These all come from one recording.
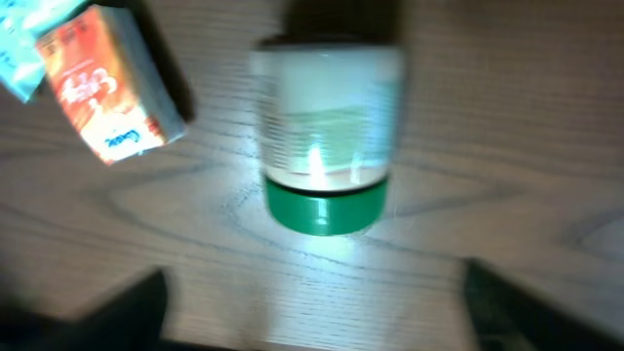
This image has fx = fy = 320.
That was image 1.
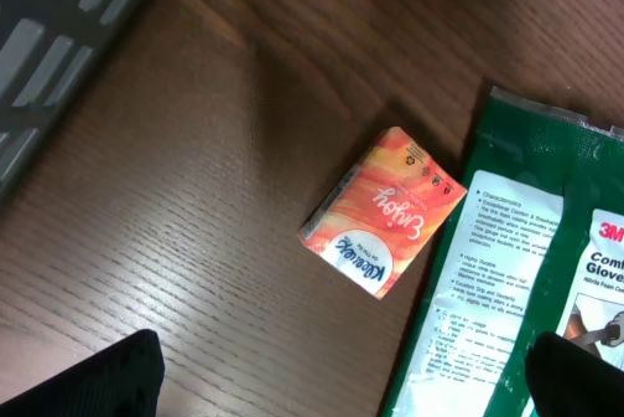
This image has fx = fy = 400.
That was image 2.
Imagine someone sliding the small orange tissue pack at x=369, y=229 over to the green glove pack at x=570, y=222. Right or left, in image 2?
right
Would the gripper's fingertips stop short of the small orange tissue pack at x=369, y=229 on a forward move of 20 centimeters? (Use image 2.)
no
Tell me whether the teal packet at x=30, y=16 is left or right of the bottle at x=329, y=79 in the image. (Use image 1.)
left
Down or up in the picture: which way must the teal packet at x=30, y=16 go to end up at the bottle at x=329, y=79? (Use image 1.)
down
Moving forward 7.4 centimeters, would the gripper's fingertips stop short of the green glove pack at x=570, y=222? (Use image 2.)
yes
